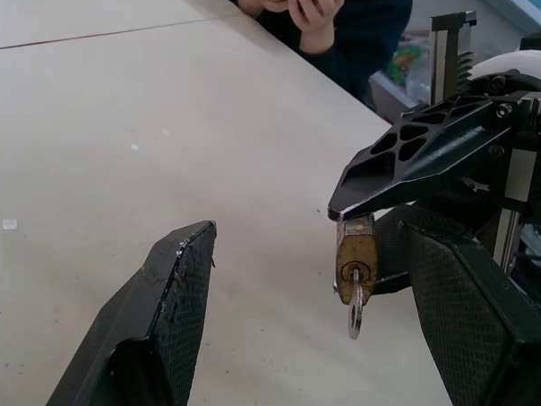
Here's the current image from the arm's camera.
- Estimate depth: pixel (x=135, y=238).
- approx. 6.9 in
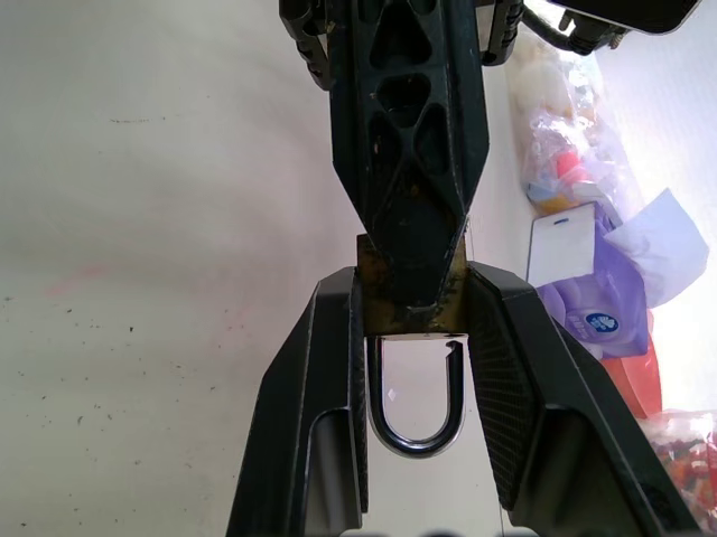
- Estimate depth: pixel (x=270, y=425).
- approx. 2.3 in
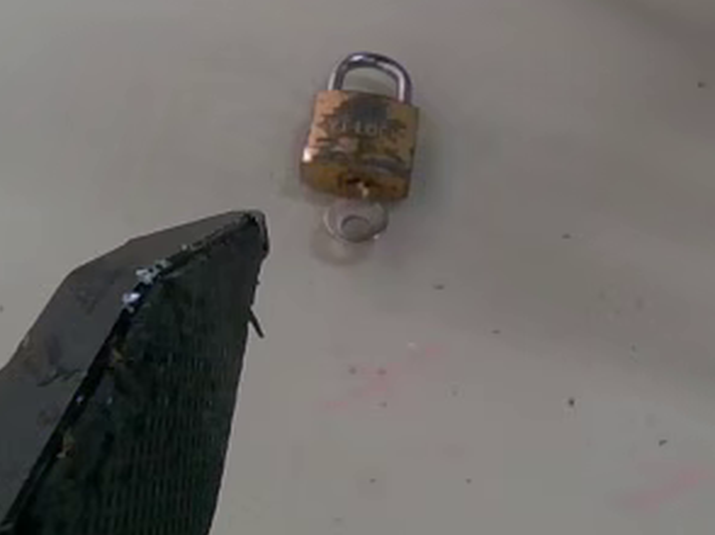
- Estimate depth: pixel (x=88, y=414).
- approx. 2.7 in
